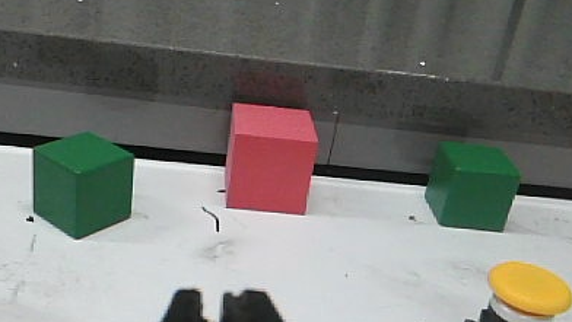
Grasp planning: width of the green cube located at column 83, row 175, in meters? 0.063
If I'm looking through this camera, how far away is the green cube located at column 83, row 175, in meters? 0.445
